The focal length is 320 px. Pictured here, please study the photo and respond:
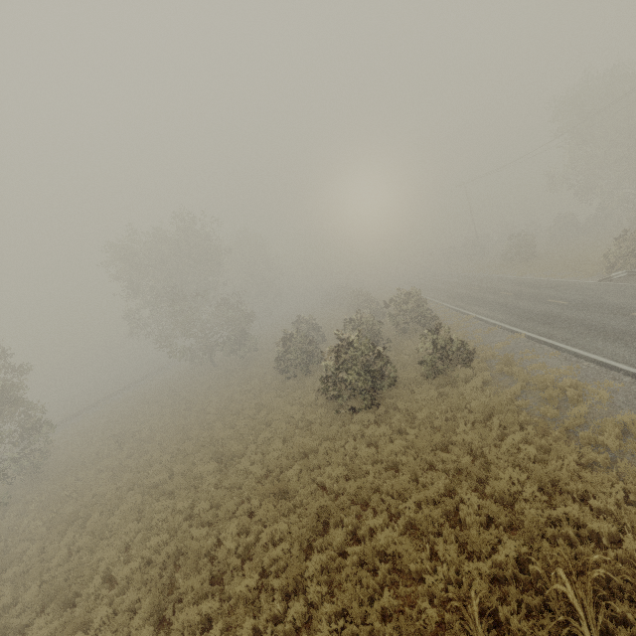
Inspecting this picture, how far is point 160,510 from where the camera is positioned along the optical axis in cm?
1262

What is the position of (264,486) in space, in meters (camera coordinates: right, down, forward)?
(-1.87, 5.94, 11.21)

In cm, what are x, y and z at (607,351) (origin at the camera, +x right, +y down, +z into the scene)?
(1124, 129, 1234)

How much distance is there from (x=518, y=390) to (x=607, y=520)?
5.84 meters

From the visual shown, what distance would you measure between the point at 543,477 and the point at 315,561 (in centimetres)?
616

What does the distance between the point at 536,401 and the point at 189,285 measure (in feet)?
110

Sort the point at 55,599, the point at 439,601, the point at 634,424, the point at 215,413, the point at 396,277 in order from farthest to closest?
the point at 396,277
the point at 215,413
the point at 55,599
the point at 634,424
the point at 439,601

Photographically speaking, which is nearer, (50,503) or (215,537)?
(215,537)

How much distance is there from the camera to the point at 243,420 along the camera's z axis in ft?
59.6

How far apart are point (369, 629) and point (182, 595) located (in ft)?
16.9

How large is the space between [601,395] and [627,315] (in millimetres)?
7336

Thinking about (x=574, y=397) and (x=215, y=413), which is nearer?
(x=574, y=397)

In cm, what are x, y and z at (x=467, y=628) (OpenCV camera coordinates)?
(258, 537, 550)

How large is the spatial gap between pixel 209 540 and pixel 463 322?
1993 centimetres

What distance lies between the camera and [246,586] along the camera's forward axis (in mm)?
8164

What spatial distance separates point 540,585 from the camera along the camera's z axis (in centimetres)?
588

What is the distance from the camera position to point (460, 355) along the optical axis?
606 inches

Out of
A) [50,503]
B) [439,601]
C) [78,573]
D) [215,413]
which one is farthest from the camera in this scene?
[215,413]

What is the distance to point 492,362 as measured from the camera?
15.3 m

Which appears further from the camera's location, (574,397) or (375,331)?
(375,331)

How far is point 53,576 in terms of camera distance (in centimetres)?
1140

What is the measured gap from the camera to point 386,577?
23.6ft

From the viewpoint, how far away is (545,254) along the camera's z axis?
34812 millimetres
